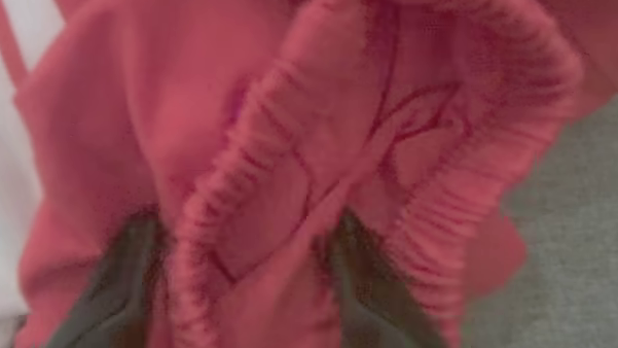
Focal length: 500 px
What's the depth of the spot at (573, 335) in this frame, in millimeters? Around 113 mm.
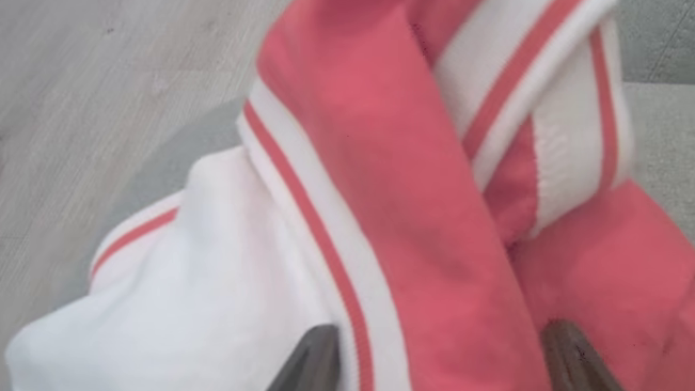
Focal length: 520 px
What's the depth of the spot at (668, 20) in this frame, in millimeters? Around 313 mm.
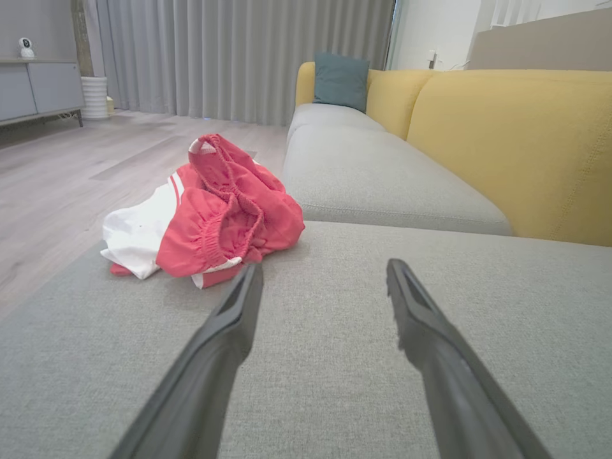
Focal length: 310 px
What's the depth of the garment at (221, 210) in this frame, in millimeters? Around 339 mm.
